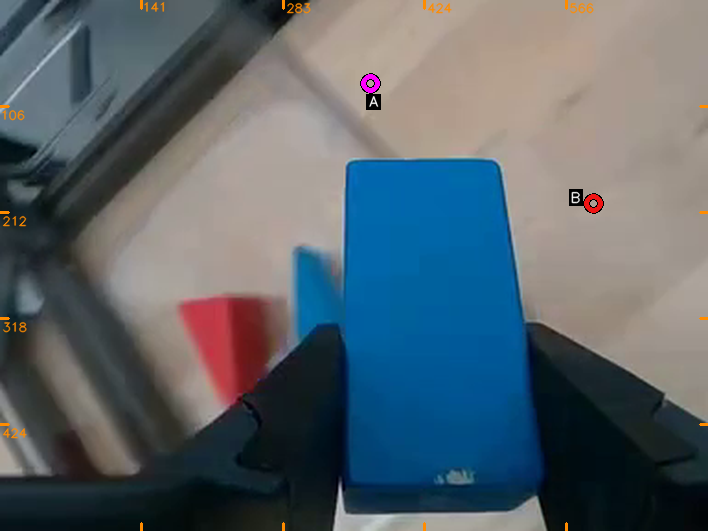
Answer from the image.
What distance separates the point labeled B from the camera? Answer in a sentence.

The point labeled B is at a depth of 0.240 m.

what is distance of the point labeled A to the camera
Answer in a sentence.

From the lens, the point labeled A is about 0.274 m away.

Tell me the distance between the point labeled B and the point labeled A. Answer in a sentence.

Measured in 3D, the distance from the point labeled B to the point labeled A is 0.112 m.

